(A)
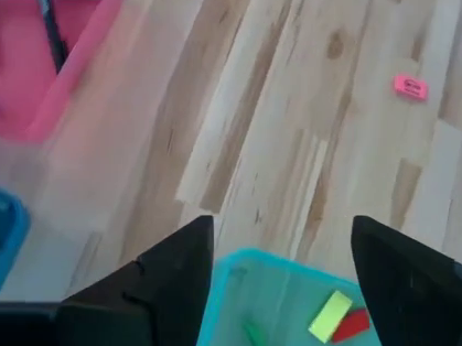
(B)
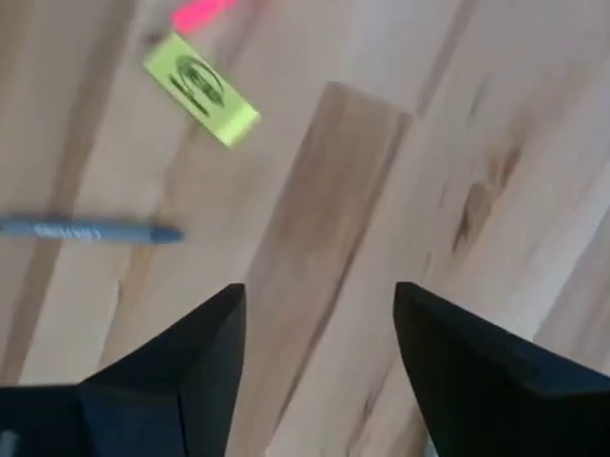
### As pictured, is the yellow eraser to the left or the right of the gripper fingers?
Left.

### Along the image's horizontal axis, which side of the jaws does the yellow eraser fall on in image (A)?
Right.

